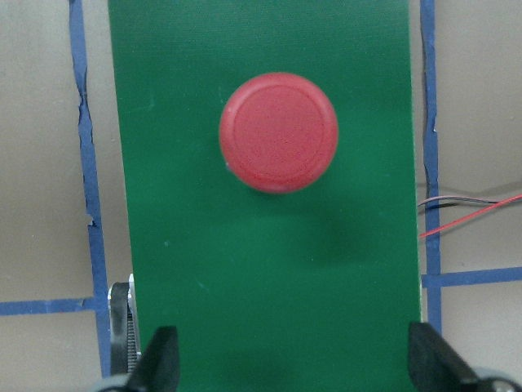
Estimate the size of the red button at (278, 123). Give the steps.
Physical size ≈ 5.3 cm
Edges: (278, 73), (278, 193)
Apparent size = 193 - 73 = 120 px
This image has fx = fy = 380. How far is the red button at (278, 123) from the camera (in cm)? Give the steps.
Distance = focal length * physical size / apparent size = 380 * 5.3 / 120 = 16.8 cm
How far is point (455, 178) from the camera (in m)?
0.263
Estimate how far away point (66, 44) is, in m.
0.256
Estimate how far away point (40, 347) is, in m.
0.273
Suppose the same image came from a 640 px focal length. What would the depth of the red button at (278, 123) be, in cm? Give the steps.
Distance = focal length * physical size / apparent size = 640 * 5.3 / 120 = 28.3 cm
